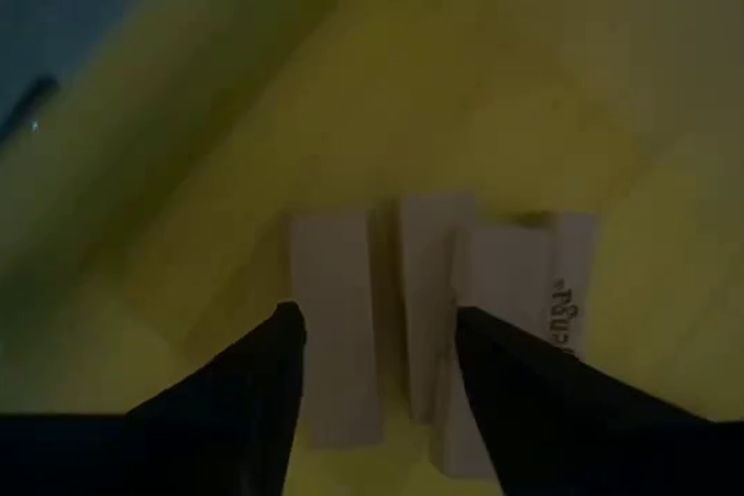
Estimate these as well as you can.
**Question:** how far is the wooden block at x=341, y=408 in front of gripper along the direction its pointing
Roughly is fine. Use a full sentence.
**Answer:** Ignoring sideways offset, the wooden block at x=341, y=408 is ahead of the fingertips along the approach axis by 18 mm.

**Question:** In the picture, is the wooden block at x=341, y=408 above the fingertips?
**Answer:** No.

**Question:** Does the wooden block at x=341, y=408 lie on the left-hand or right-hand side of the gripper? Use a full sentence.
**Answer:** To grasp the wooden block at x=341, y=408, the jaws have to slide left.

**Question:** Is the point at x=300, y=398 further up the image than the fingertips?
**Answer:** No.

